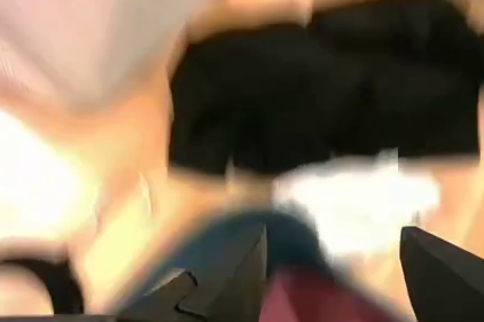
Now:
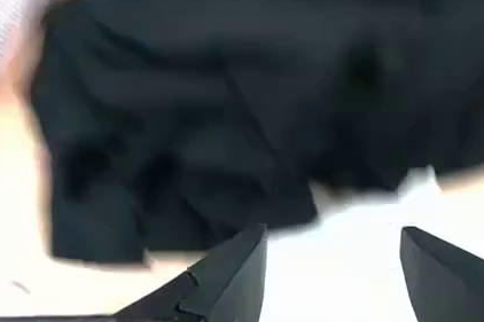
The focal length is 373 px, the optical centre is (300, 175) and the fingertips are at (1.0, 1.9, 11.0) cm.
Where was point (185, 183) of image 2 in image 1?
[261, 137]
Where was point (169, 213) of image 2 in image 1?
[250, 150]
